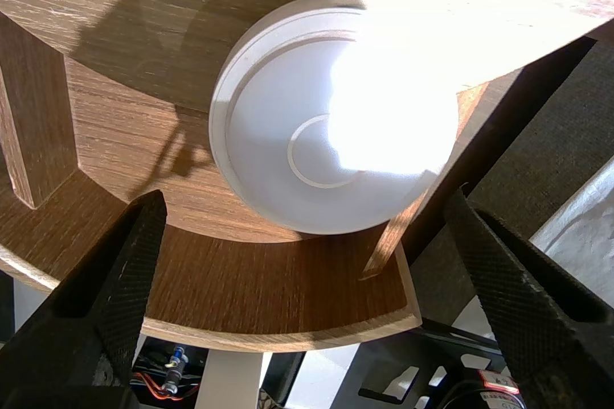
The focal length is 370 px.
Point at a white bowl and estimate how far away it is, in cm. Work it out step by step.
Position in the image: (334, 124)
Endpoints: (248, 204), (389, 54)
Apparent size = sqrt((389 - 248)^2 + (204 - 54)^2) = 206 px
True size ≈ 6.6 cm
Depth = focal length * true size / apparent size = 370 * 6.6 / 206 = 11.9 cm
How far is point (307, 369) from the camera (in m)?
0.399
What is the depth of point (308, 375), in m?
0.402
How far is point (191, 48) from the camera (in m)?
0.159
